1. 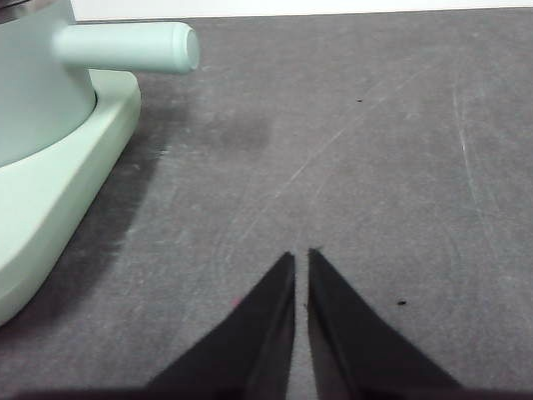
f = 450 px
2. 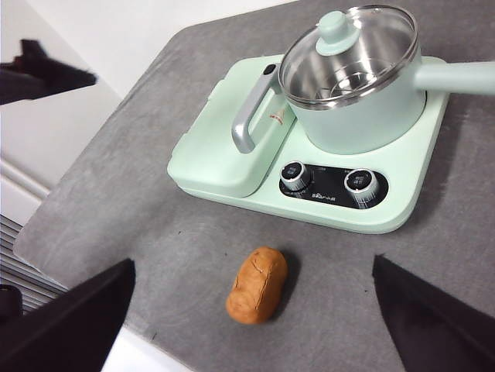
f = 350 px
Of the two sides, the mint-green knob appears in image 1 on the left.
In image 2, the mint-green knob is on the right.
